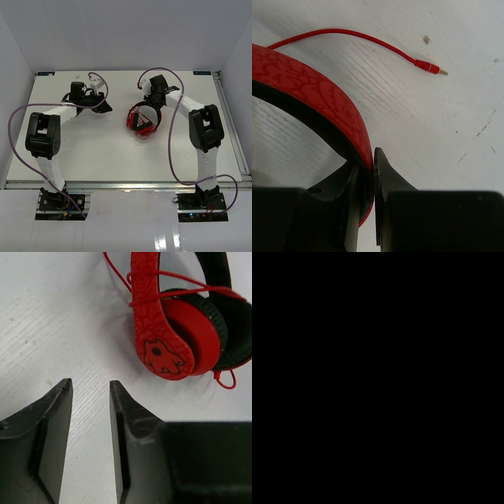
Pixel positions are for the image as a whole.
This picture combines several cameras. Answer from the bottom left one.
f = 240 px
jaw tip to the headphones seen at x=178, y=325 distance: 10.6 centimetres
